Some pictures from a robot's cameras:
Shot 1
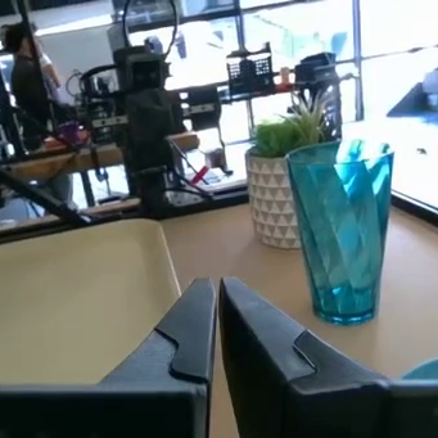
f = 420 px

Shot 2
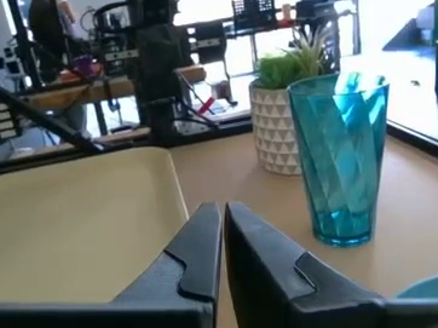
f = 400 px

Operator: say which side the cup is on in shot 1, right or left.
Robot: Right
